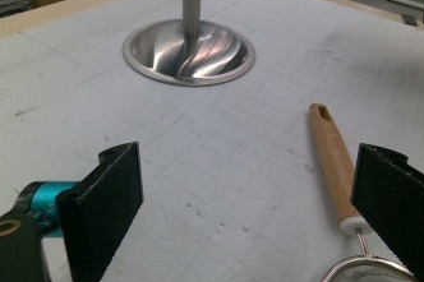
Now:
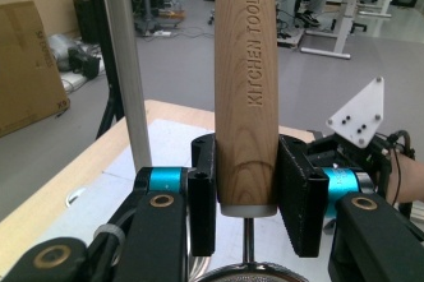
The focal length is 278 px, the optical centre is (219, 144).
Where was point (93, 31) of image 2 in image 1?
out of view
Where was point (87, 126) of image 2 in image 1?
hidden
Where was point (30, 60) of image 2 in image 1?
out of view
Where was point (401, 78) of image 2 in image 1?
out of view
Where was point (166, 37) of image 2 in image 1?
out of view
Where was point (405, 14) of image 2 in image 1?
out of view
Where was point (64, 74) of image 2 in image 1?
out of view
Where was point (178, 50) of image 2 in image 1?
out of view
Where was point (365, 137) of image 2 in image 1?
out of view
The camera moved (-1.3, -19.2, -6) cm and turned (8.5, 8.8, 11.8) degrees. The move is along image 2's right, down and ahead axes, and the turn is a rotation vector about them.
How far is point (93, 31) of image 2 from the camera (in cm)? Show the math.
In image 1: out of view, so can't triangulate
Depth by eye ≈ 278.3 cm
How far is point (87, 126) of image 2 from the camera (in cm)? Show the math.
In image 1: hidden, so can't triangulate
Depth by eye ≈ 171.3 cm
